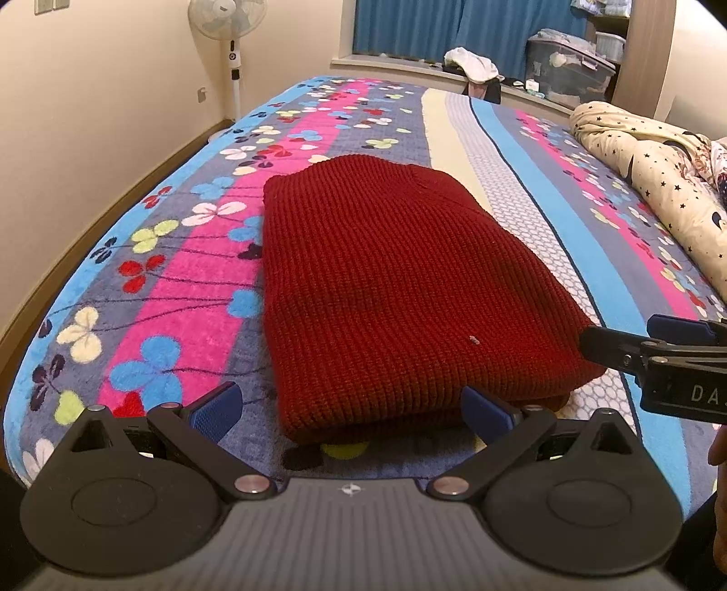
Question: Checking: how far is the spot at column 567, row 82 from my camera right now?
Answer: Approximately 1540 mm.

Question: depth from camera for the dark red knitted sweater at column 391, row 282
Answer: Maybe 222 mm.

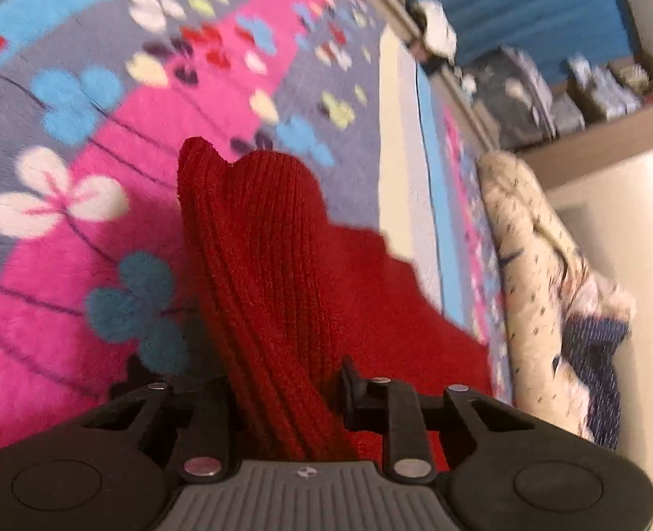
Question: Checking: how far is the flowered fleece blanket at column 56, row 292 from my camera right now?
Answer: Approximately 141 mm.

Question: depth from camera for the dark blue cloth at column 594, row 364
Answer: Maybe 1113 mm.

